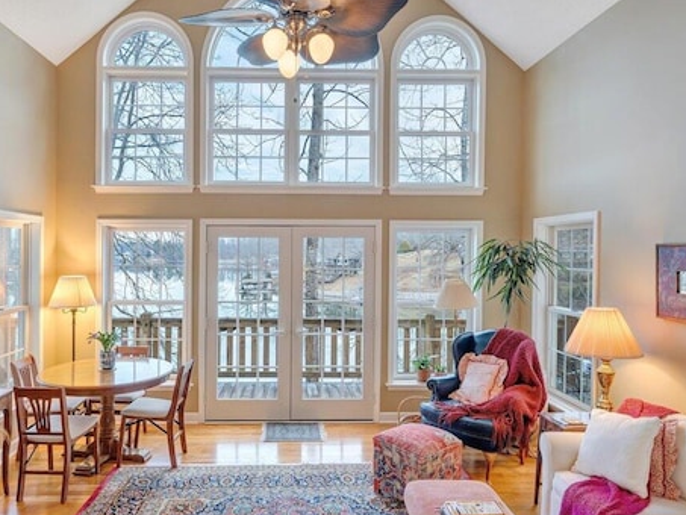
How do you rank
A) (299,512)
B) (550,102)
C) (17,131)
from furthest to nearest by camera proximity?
(550,102) > (17,131) > (299,512)

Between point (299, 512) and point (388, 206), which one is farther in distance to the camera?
point (388, 206)

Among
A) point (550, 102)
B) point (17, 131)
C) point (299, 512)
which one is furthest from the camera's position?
point (550, 102)

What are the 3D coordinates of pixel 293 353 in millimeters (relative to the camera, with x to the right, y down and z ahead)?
(-528, 989, 5131)

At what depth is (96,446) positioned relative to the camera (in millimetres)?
3830

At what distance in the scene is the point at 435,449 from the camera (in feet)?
11.6

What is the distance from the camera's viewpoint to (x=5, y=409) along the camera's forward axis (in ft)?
11.1

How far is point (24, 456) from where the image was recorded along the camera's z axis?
11.0 feet

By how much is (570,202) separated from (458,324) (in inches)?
65.6

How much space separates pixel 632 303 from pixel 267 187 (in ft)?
10.6

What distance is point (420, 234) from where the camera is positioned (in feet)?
17.5

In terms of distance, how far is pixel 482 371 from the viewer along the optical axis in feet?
14.6

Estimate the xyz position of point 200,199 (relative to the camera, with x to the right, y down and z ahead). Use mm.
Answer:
(-1464, -597, 4970)

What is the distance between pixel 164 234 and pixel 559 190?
3.81 m

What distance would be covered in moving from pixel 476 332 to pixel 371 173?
1.89 metres

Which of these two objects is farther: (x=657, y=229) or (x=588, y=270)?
(x=588, y=270)

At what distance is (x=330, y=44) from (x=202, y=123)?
2.82m

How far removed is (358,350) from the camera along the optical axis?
525 cm

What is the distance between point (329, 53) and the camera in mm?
2605

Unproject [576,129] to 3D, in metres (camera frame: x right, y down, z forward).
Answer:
(1.95, -1.09, 4.47)

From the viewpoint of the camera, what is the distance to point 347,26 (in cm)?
268

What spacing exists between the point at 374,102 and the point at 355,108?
211 mm

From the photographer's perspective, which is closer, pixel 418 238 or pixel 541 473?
pixel 541 473
